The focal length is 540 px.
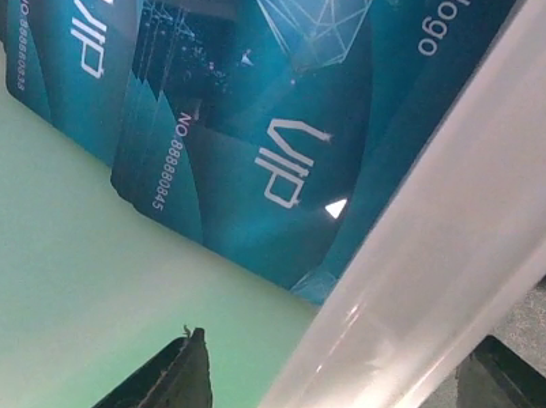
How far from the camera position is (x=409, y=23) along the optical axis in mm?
82

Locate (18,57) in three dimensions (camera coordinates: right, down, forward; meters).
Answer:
(-0.066, -0.038, 0.141)

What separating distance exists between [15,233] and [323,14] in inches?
3.48

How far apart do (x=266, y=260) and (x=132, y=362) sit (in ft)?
0.115

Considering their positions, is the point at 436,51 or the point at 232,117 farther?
the point at 232,117

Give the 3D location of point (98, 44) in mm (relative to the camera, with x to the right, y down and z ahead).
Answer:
(-39, -36, 121)

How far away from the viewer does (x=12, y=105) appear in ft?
0.490

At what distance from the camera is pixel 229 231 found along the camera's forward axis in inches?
4.75

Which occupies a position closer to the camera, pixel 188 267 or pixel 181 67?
pixel 181 67

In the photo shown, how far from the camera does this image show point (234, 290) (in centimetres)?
13.1

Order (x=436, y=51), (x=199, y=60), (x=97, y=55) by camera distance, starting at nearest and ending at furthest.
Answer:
1. (x=436, y=51)
2. (x=199, y=60)
3. (x=97, y=55)

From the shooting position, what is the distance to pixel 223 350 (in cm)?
12.2

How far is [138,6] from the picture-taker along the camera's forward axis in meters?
0.109

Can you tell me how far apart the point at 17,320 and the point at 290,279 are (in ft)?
0.189

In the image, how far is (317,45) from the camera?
0.090 m

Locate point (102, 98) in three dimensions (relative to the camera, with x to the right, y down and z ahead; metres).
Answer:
(-0.040, -0.025, 0.127)

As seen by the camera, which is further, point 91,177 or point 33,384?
point 91,177

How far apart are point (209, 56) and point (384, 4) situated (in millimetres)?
35

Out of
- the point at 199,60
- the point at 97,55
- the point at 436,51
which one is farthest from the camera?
the point at 97,55

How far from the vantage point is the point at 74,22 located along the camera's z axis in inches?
4.82

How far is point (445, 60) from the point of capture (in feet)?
0.269

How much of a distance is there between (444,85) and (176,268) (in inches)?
3.07
